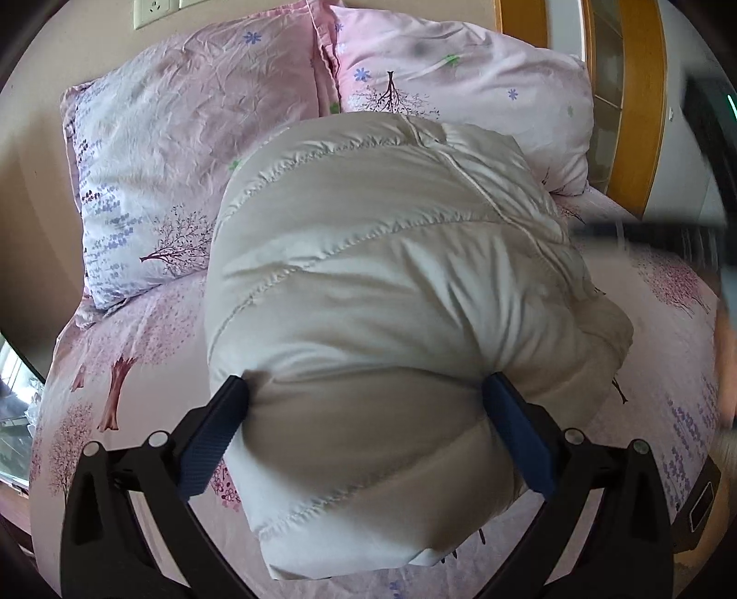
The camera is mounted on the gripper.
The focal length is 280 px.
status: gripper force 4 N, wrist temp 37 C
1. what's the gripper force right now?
The gripper force is 4 N.
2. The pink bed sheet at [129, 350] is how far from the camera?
Around 252 millimeters
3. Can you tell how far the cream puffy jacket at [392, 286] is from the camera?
Around 113 millimeters
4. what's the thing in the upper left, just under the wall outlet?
a pink and white patterned pillow
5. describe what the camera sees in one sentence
A black gripper with blue pads is at a puffy cream quilted item on a bed with pink tree-print sheets and matching pillows.
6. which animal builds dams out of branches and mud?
Beavers build dams out of branches and mud.
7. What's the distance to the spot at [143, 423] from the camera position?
Around 187 millimeters
